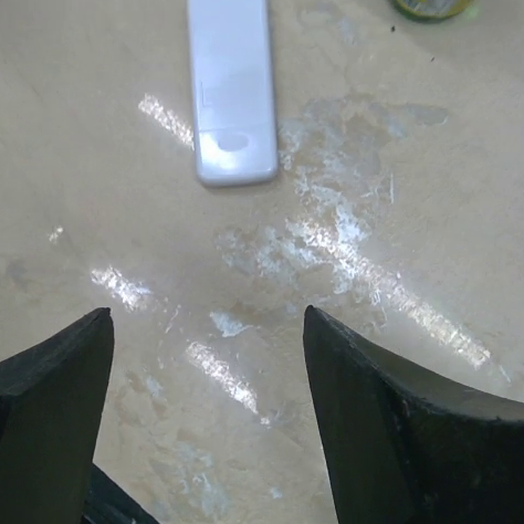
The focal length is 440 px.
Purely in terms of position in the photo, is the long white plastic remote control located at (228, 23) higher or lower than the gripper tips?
higher
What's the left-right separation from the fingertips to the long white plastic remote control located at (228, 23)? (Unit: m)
right by 0.012
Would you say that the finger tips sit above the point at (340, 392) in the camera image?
yes
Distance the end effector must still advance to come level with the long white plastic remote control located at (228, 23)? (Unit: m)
0.220
